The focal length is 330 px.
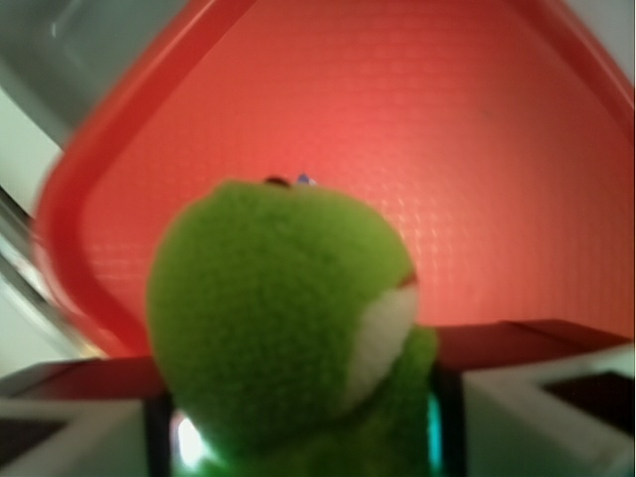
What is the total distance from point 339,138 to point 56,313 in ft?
0.600

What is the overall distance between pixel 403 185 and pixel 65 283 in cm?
18.4

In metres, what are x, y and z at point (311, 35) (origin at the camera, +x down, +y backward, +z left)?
(-0.106, -0.163, -0.005)

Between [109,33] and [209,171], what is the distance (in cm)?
10.2

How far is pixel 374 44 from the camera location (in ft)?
0.535

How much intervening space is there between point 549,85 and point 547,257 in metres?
0.093

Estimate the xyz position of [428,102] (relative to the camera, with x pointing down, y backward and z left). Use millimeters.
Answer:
(-72, -165, -65)

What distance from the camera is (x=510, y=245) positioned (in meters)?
0.172

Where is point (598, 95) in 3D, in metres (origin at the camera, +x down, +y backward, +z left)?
(-0.081, -0.161, -0.164)

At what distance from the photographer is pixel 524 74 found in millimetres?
163

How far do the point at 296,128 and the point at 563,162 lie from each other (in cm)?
14.5

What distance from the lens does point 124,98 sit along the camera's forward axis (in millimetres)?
156

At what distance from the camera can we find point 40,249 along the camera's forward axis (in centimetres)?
16.2

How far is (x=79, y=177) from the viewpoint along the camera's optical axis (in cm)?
16.4

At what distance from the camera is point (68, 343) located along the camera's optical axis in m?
0.175

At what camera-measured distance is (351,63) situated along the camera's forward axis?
164 mm

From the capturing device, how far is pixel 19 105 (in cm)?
17.6

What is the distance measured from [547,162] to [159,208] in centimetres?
20.9
